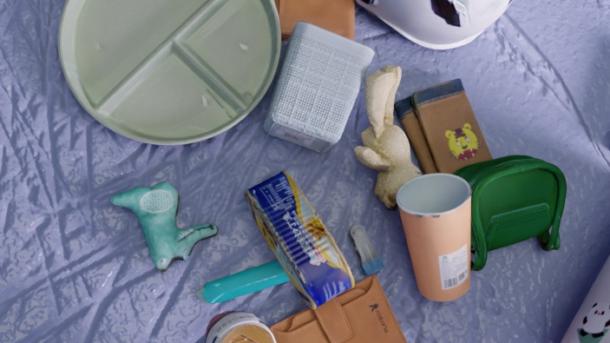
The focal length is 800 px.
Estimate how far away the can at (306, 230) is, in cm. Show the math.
Endpoints: (263, 180), (334, 298)
True span ≈ 14.1 cm
Span in the image = sqrt((334 - 263)^2 + (298 - 180)^2) = 138 px
Depth = focal length * true span / span in the image = 800 * 14.1 / 138 = 81.7 cm
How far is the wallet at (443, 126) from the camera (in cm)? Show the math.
Endpoints: (423, 89), (456, 171)
True span ≈ 10.4 cm
Span in the image = sqrt((456 - 423)^2 + (171 - 89)^2) = 88 px
Depth = focal length * true span / span in the image = 800 * 10.4 / 88 = 94.5 cm
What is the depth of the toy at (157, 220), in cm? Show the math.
Endpoints: (136, 187), (185, 259)
True span ≈ 9.0 cm
Span in the image = sqrt((185 - 136)^2 + (259 - 187)^2) = 87 px
Depth = focal length * true span / span in the image = 800 * 9.0 / 87 = 82.8 cm
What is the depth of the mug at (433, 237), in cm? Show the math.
Endpoints: (436, 173), (436, 301)
True span ≈ 13.7 cm
Span in the image = 301 - 173 = 128 px
Depth = focal length * true span / span in the image = 800 * 13.7 / 128 = 85.6 cm
